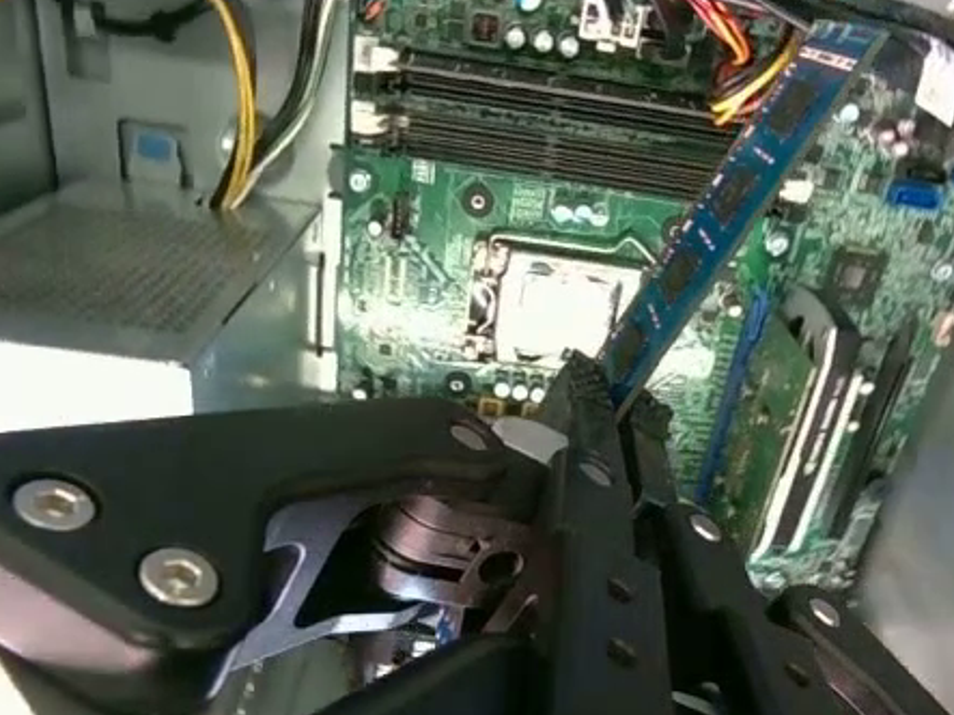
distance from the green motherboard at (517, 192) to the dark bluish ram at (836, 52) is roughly 18.2 centimeters
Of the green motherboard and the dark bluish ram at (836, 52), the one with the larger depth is the green motherboard.
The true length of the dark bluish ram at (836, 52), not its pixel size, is 7.2 centimeters.
